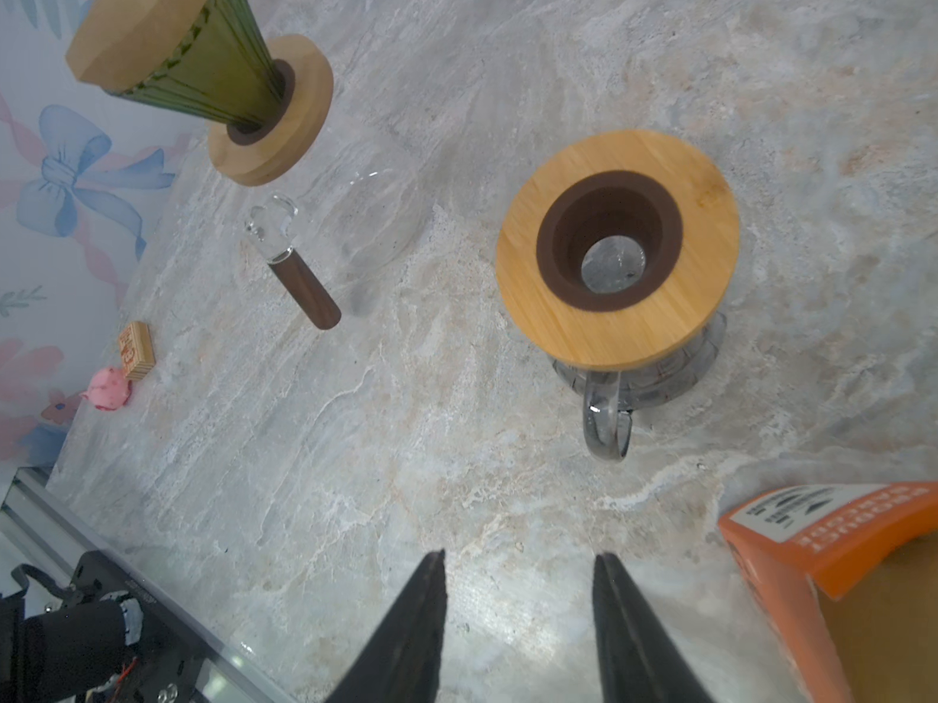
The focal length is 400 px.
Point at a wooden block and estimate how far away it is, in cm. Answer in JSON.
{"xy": [136, 359], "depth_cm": 43.5}
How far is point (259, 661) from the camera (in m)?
0.306
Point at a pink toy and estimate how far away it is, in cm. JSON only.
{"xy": [107, 390], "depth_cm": 42.7}
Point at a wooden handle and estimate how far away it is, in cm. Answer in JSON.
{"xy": [304, 288], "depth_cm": 28.9}
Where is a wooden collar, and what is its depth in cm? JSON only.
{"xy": [621, 337], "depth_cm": 15.5}
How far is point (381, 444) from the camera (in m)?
0.312
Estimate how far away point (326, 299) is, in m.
0.307
